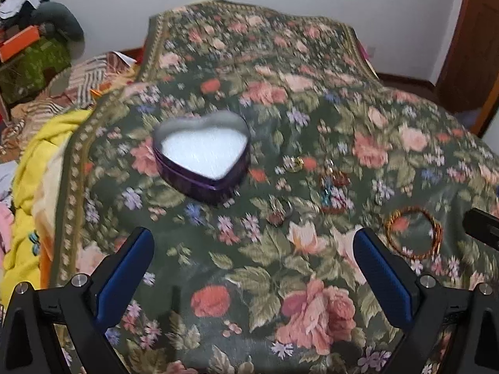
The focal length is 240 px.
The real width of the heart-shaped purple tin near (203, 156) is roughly 9.0 centimeters.
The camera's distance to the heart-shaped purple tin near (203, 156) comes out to 22.1 centimeters.
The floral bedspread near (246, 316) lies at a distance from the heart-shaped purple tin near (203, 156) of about 14.4 centimeters.
